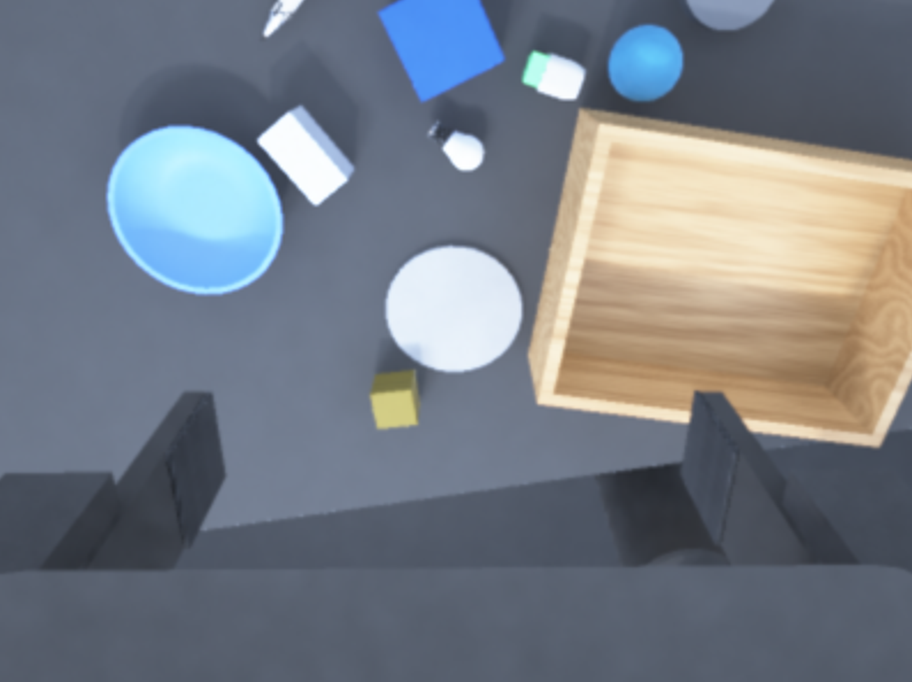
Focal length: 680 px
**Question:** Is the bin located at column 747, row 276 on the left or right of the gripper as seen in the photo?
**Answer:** From what I can see, right.

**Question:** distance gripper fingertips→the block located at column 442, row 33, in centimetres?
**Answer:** 27 cm away.

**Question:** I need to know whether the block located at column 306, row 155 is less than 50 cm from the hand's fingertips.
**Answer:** yes

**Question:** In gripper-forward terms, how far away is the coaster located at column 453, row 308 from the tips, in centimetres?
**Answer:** 31 cm more.

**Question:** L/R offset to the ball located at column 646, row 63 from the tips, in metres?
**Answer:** Just about 0.10 m right.

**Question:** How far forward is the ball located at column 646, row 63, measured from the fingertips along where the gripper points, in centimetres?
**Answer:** Around 27 cm forward.

